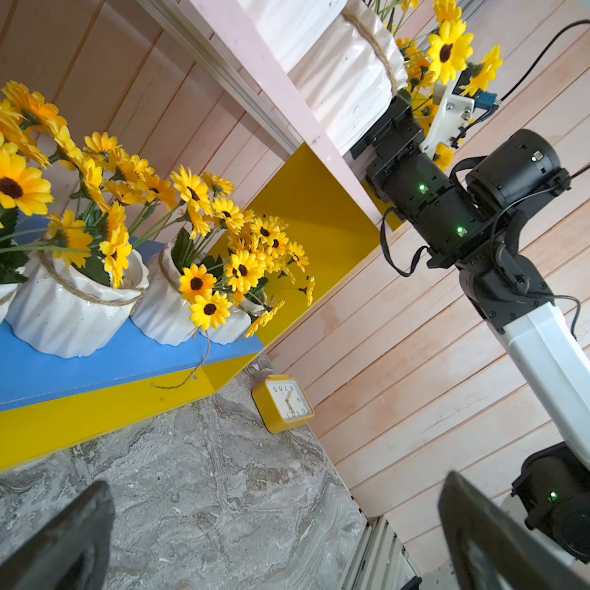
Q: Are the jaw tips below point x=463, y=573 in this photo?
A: No.
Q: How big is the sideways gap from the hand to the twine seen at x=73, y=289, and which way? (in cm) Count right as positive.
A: -14.9
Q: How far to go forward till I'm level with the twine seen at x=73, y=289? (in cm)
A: 15.8
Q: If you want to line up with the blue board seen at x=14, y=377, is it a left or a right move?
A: left
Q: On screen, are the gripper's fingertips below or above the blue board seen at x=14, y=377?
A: Below.
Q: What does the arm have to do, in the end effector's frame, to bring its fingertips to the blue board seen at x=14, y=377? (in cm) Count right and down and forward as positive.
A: [-19.3, 6.8, 13.1]
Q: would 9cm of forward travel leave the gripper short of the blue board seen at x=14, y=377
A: Yes.
